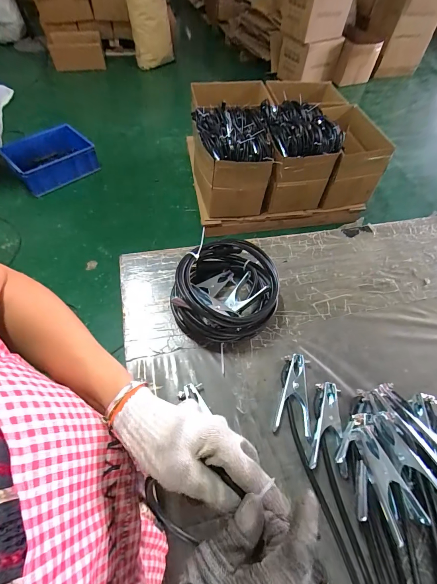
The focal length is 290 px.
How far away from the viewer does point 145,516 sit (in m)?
0.33

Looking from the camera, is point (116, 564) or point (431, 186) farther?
point (431, 186)

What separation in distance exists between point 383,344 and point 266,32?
2.63 metres

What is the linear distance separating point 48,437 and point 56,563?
68 mm

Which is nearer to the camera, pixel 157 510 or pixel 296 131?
pixel 157 510

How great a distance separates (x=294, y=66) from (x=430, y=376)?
248.6cm

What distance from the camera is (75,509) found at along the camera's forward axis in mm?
197

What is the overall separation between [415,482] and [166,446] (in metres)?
0.42

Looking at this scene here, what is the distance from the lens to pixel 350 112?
1487 millimetres

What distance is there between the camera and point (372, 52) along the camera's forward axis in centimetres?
209.0

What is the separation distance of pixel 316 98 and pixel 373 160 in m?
0.64

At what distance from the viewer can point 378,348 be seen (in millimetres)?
559

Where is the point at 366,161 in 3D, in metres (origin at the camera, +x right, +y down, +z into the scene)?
(0.717, -0.631, 1.382)

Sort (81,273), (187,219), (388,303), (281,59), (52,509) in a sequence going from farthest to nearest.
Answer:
(281,59) > (187,219) > (81,273) > (388,303) > (52,509)

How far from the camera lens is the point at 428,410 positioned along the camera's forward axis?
0.47m

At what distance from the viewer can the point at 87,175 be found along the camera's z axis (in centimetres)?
193.1

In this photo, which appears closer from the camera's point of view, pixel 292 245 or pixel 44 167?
pixel 292 245

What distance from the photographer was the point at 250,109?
142.3 cm

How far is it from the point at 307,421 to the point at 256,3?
2.69 meters

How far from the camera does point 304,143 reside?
1288mm

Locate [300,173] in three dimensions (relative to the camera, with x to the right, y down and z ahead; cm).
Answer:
(39.3, -56.8, 138.2)

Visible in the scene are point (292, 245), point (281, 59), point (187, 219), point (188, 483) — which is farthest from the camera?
point (281, 59)

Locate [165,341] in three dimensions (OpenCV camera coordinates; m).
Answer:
(-0.098, 0.092, 0.545)
